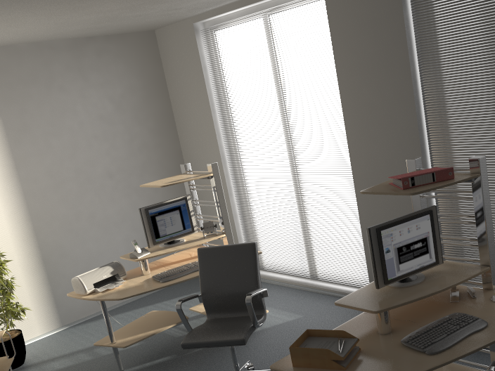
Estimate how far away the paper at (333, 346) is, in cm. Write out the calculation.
Edges: (299, 345), (353, 348)
Real size ≈ 28.7 cm
Size in the image = √((353 - 299)² + (348 - 345)²) = 54 px
Focal length ≈ 620 px
Distance from the camera = focal length · real size / size in the image = 620 · 28.7 / 54 = 329.5 cm
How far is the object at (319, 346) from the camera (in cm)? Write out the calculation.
Edges: (293, 343), (354, 346)
Real size ≈ 32.8 cm
Size in the image = √((354 - 293)² + (346 - 343)²) = 61 px
Distance from the camera = focal length · real size / size in the image = 620 · 32.8 / 61 = 333.4 cm
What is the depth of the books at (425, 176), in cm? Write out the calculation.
Edges: (391, 183), (454, 170)
Real size ≈ 38.5 cm
Size in the image = √((454 - 391)² + (183 - 170)²) = 64 px
Distance from the camera = focal length · real size / size in the image = 620 · 38.5 / 64 = 373.0 cm
